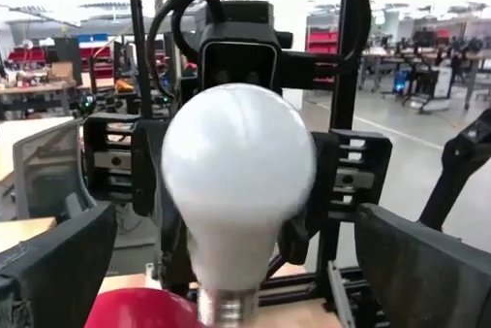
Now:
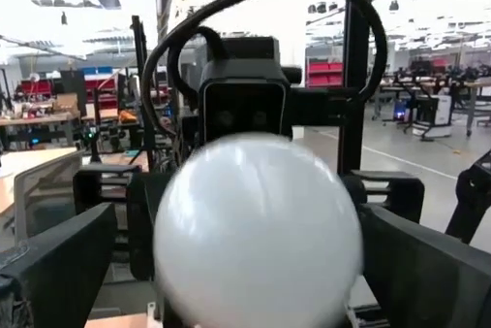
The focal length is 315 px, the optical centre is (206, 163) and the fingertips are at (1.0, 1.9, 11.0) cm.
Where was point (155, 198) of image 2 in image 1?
[157, 142]
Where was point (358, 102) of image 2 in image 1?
[345, 68]
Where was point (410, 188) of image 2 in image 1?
[381, 146]
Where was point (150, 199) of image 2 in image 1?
[152, 144]
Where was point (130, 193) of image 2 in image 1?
[134, 139]
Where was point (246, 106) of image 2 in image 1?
[241, 66]
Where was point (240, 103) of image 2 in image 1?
[235, 63]
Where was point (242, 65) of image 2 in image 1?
[238, 28]
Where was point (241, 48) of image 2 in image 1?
[238, 11]
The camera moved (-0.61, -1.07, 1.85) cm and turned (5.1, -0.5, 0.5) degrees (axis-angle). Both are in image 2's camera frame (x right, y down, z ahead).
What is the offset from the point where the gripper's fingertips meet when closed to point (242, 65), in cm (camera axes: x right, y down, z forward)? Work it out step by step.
Match in image 1: (238, 28)
Lens distortion: small
With the camera's turn undone = (238, 28) rotated by (-5.1, 0.5, -0.5) degrees = (239, 60)
Parallax in y = 60 - 65 = -5 px, too small to triangulate
Depth ≈ 17.3 cm
Right of the camera = (x - centre x) * depth / focal length = (242 - 206) * 17.3 / 315 = 2.0 cm
Down from the camera = (y - centre y) * depth / focal length = (65 - 163) * 17.3 / 315 = -5.4 cm
From the fingertips = (right, down, depth) - fingertips = (2.0, -5.4, 17.3) - (1.0, 1.9, 11.0) = (1.0, -7.3, 6.3) cm
Between the fingers? no
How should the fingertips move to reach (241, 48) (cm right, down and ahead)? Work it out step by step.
Match in image 1: (238, 11)
Lens distortion: small
With the camera's turn undone = (238, 11) rotated by (-5.1, 0.5, -0.5) degrees = (238, 44)
Parallax in y = 44 - 48 = -4 px, too small to triangulate
Depth ≈ 18.8 cm
Right of the camera = (x - centre x) * depth / focal length = (241 - 206) * 18.8 / 315 = 2.1 cm
Down from the camera = (y - centre y) * depth / focal length = (48 - 163) * 18.8 / 315 = -6.9 cm
From the fingertips = (right, down, depth) - fingertips = (2.1, -6.9, 18.8) - (1.0, 1.9, 11.0) = (1.1, -8.8, 7.8) cm
Between the fingers? no
